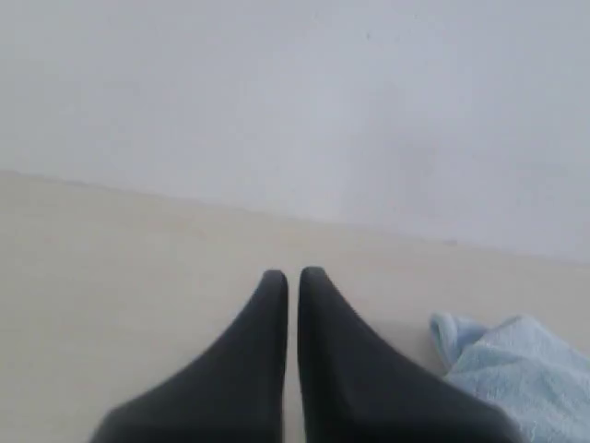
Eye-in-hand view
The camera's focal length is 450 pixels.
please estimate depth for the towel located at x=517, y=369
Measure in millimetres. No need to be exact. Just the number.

368

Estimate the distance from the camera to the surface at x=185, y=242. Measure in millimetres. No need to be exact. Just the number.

582

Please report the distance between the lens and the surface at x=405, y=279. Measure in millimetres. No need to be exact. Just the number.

604

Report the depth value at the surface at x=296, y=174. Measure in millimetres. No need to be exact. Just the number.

670

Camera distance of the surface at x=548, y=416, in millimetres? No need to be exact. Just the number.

348

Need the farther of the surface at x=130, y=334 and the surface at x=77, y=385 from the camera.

surface at x=130, y=334

